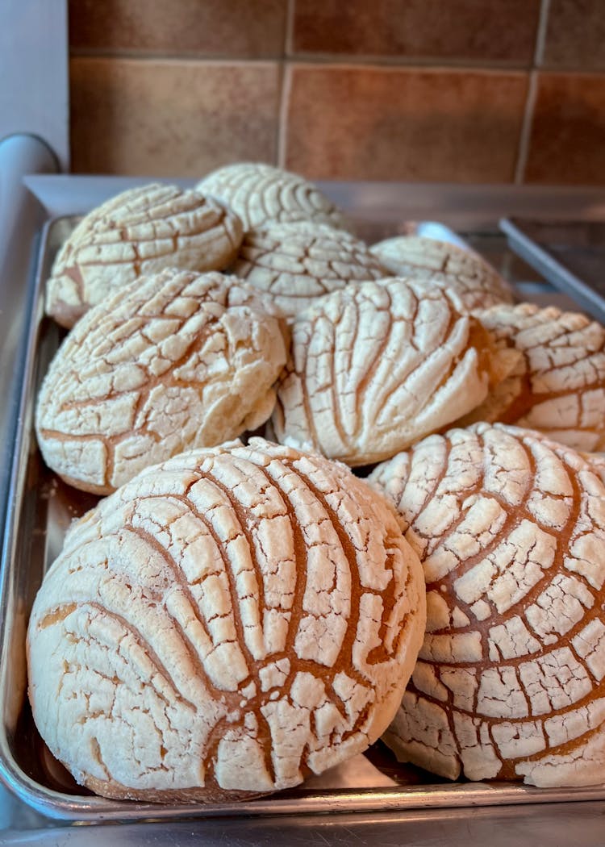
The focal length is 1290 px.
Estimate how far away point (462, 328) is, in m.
0.450
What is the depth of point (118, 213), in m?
0.490
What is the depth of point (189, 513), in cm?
38.9
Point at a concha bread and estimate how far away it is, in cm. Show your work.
Pixel: (224, 628)
Opposite edges: (38, 723), (401, 537)
Apparent size = sqrt((401 - 38)^2 + (723 - 537)^2) = 408 px
Physical size ≈ 12.0 cm
Depth = focal length * physical size / apparent size = 1290 * 12.0 / 408 = 37.9 cm
